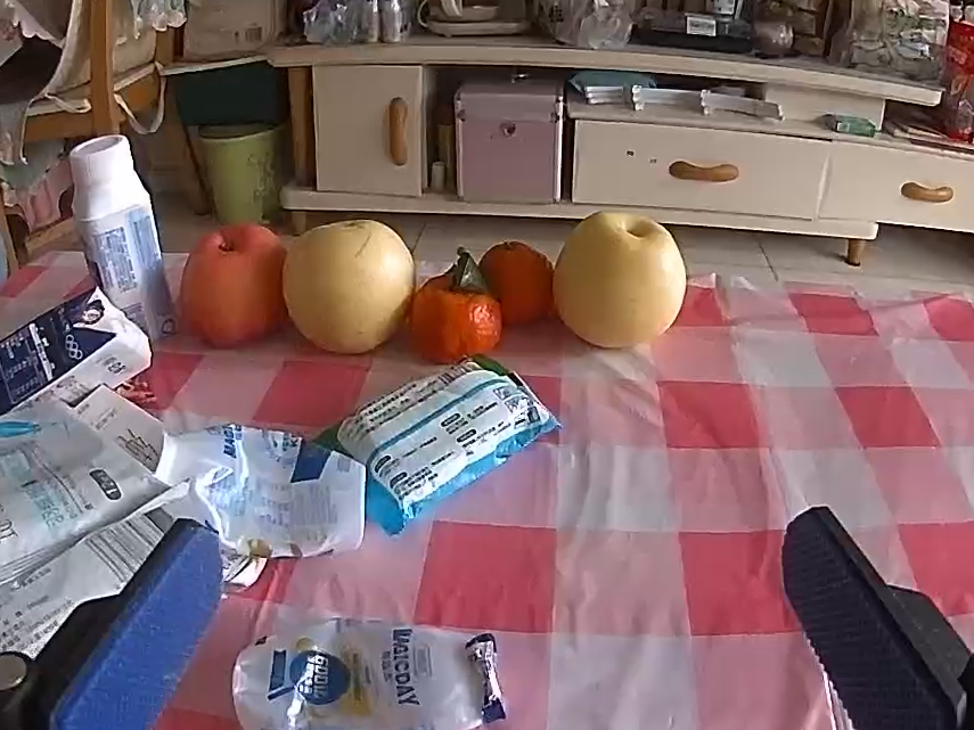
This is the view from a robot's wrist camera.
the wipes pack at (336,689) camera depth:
0.22 m
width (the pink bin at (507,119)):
0.21 m
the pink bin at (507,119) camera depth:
1.36 m
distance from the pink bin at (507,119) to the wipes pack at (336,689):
1.27 m
